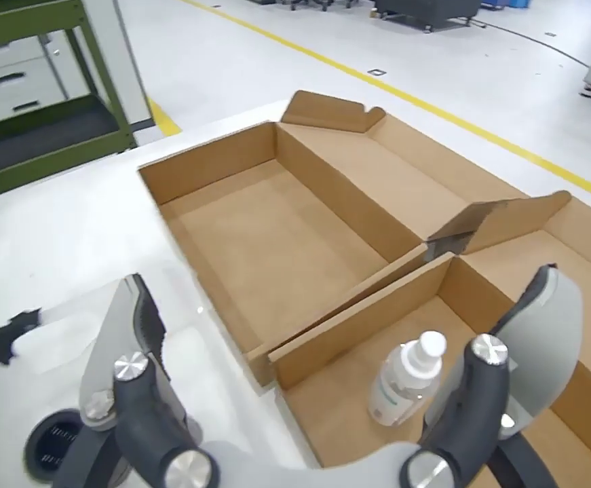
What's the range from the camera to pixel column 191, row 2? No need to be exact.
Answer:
Approx. 354 centimetres
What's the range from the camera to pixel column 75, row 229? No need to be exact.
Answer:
Approx. 47 centimetres
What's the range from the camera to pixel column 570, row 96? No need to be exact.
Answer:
Approx. 166 centimetres
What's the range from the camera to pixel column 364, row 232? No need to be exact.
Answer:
Approx. 41 centimetres
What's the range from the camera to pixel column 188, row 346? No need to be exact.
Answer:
Approx. 34 centimetres
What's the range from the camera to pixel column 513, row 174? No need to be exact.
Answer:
Approx. 124 centimetres
